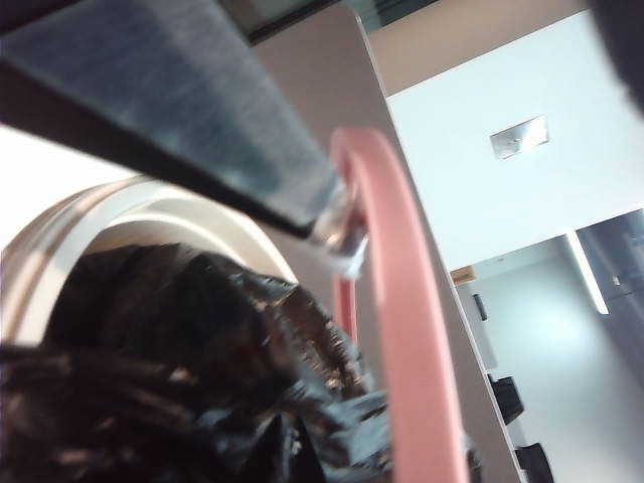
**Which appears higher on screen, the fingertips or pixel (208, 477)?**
the fingertips

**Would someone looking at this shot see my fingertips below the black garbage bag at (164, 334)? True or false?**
true

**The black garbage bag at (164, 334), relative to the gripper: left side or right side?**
left

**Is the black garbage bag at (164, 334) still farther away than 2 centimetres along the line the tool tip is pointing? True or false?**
true

